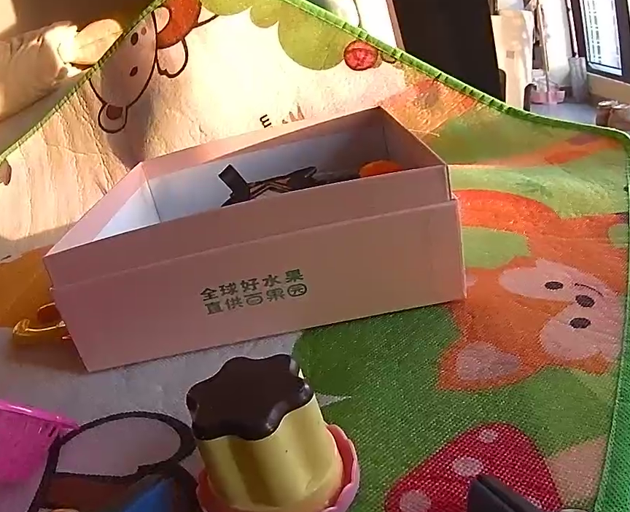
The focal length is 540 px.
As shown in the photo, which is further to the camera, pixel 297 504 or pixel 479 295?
pixel 479 295

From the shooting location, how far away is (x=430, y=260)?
24.6cm

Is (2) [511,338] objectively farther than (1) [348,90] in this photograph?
No

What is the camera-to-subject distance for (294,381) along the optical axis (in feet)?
0.499

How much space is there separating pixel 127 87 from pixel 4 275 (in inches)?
14.75

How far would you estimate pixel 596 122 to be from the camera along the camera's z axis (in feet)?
8.699

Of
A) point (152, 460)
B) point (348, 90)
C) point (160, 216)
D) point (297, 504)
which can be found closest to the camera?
point (297, 504)

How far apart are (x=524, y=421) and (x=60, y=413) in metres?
0.211

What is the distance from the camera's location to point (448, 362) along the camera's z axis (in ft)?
0.708

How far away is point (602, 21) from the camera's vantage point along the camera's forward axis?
297.0cm

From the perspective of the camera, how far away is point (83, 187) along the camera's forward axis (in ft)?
2.653

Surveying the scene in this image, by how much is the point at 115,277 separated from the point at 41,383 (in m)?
0.088

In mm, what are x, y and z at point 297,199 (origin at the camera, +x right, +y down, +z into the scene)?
(-7, -25, 234)

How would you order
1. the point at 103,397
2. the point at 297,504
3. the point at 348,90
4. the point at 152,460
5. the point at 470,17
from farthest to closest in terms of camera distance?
the point at 470,17, the point at 348,90, the point at 103,397, the point at 152,460, the point at 297,504

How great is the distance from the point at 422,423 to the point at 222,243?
0.383 ft

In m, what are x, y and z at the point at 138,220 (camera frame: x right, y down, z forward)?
(-0.128, -0.029, 0.384)

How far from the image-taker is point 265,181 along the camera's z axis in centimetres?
39.0

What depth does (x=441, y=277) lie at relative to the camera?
0.817 ft

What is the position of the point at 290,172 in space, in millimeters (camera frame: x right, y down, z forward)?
(-19, -64, 415)

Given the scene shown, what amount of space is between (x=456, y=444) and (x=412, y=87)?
20.85 inches

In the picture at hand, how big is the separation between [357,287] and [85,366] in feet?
0.479

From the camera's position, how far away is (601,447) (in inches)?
6.08

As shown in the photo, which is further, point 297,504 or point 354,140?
point 354,140
